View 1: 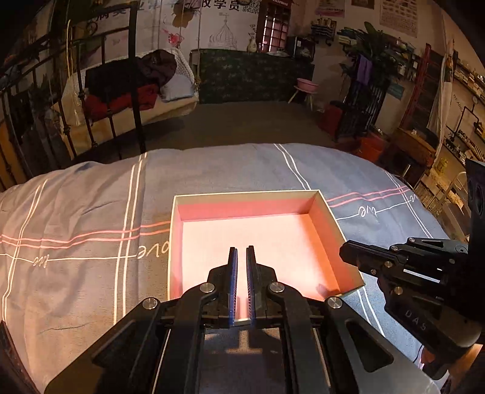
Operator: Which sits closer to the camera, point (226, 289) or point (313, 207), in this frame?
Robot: Comparing point (226, 289) and point (313, 207), the smaller distance from the camera belongs to point (226, 289).
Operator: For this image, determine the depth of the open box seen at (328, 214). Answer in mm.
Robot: The open box seen at (328, 214) has a depth from the camera of 230 mm.
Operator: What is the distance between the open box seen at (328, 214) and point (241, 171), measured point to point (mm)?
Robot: The open box seen at (328, 214) and point (241, 171) are 183 mm apart.
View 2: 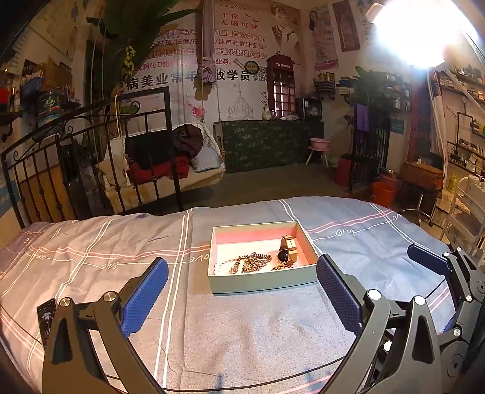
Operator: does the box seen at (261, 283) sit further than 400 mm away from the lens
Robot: No.
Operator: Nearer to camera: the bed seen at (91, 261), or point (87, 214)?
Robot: Checking the bed seen at (91, 261) against point (87, 214), the one with less depth is the bed seen at (91, 261).
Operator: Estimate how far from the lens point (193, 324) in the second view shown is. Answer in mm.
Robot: Point (193, 324) in the second view shown lies at roughly 245 mm from the camera.
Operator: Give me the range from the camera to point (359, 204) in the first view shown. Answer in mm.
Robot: Seen from the camera, point (359, 204) in the first view shown lies at a depth of 307 mm.
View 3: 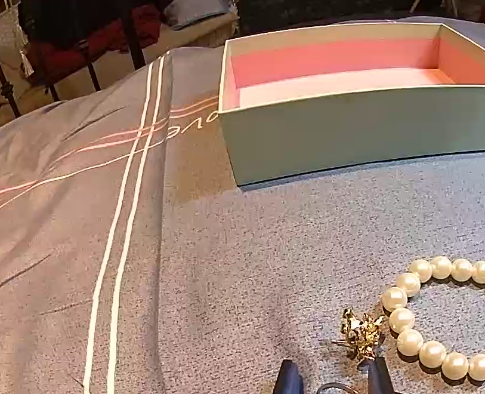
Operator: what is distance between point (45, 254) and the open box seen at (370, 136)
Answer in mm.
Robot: The distance of point (45, 254) from the open box seen at (370, 136) is about 223 mm.
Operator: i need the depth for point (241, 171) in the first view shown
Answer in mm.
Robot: Seen from the camera, point (241, 171) in the first view shown lies at a depth of 348 mm.
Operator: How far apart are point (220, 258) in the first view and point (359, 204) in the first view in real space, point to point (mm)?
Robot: distance from point (220, 258) in the first view to point (359, 204) in the first view is roughly 273 mm
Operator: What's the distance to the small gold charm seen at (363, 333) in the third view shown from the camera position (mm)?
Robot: From the lens, the small gold charm seen at (363, 333) in the third view shown is about 114 mm away.
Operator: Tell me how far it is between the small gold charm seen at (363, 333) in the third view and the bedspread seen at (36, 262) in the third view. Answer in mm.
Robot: Between the small gold charm seen at (363, 333) in the third view and the bedspread seen at (36, 262) in the third view, the distance is 217 mm.
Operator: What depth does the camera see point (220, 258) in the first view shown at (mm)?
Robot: Point (220, 258) in the first view shown is at a depth of 222 mm.
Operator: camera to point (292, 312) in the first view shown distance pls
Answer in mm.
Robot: Point (292, 312) in the first view shown is at a depth of 63 mm.
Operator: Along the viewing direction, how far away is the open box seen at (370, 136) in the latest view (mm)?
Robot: The depth of the open box seen at (370, 136) in the latest view is 200 mm.
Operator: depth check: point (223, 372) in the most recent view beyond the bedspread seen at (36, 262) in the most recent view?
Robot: No.
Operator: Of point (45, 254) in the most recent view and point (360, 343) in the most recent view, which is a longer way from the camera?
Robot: Checking point (45, 254) in the most recent view against point (360, 343) in the most recent view, the farther from the camera turns out to be point (45, 254) in the most recent view.
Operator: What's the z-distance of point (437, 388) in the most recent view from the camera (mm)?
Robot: From where the picture was taken, point (437, 388) in the most recent view is about 99 mm away.
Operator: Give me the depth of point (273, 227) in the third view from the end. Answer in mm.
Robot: Point (273, 227) in the third view from the end appears at a camera distance of 262 mm.
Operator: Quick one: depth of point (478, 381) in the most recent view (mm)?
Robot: Measured from the camera, point (478, 381) in the most recent view is 96 mm away.
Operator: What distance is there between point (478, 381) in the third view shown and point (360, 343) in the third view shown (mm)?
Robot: The vector from point (478, 381) in the third view shown to point (360, 343) in the third view shown has a length of 47 mm.
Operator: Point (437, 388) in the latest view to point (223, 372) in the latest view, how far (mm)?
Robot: The straight-line distance between point (437, 388) in the latest view and point (223, 372) in the latest view is 80 mm.
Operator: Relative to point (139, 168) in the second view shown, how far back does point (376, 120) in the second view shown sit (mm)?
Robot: The extra depth of point (376, 120) in the second view shown over point (139, 168) in the second view shown is 459 mm.
